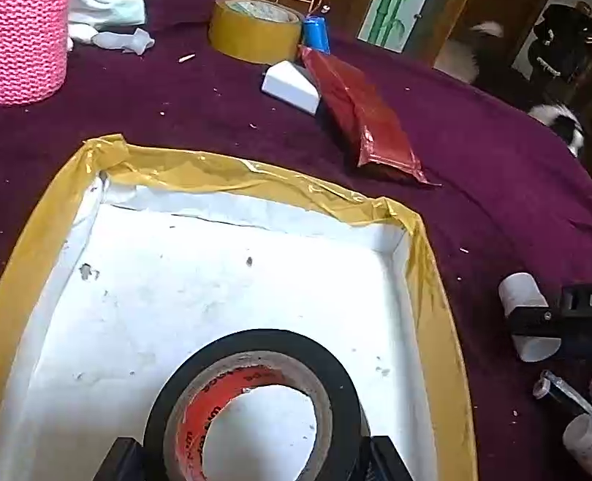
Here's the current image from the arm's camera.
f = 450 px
Question: Please identify which of the spot at column 585, row 76 and the spot at column 218, row 335 is nearest the camera.
Answer: the spot at column 218, row 335

Question: How far off is the spot at column 373, row 305 from whoever took this picture?
Answer: 24.3 cm

Question: Camera distance of the spot at column 254, row 189?
Answer: 24.1 cm

Question: Which lies at a shorter distance from the camera: the spot at column 142, row 186 or the spot at column 305, row 447?
Answer: the spot at column 305, row 447

Question: distance from camera to the spot at column 64, row 159?
Answer: 26.6 cm

Question: How far apart, point to point, are the spot at column 305, row 447 and the spot at column 585, row 76?
Answer: 357.7 cm

